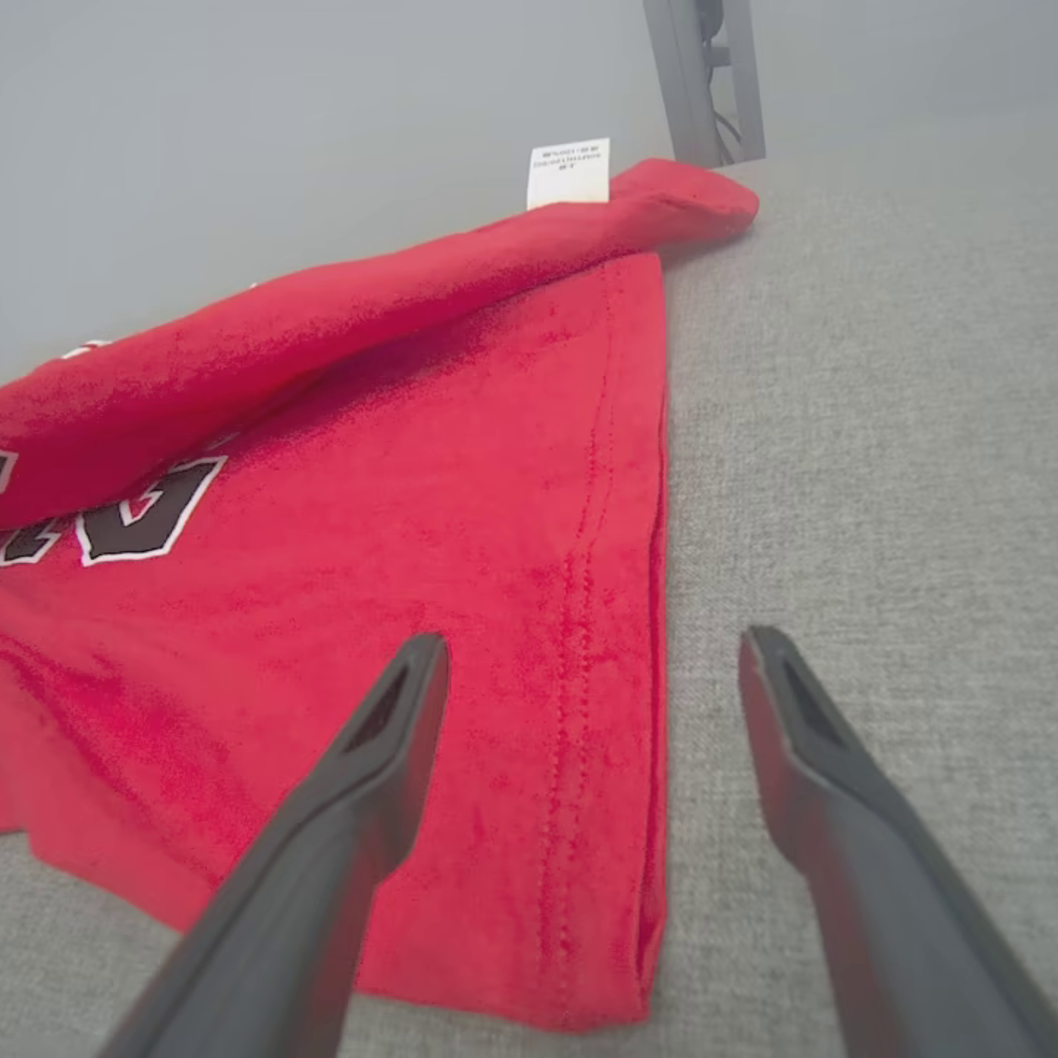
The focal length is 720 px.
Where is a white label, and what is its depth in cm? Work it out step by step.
Pixel: (570, 174)
Edge pixels: (528, 177), (608, 169)
Size in the image = √((608 - 528)² + (177 - 169)²) = 80 px
Real size ≈ 2.5 cm
Depth = focal length · real size / size in the image = 720 · 2.5 / 80 = 22.5 cm
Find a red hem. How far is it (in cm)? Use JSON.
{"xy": [598, 689], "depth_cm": 12.5}
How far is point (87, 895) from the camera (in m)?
0.13
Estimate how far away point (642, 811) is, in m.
0.11
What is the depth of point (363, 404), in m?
0.22
